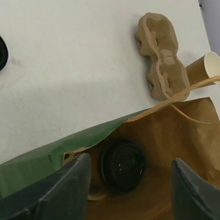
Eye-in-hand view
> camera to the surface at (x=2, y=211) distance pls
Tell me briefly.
That's 7.6 centimeters.
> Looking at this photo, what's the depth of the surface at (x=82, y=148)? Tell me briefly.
That's 22.4 centimeters.
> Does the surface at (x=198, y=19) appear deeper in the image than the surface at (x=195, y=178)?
Yes
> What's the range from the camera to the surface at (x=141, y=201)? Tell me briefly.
Around 37.9 centimeters.
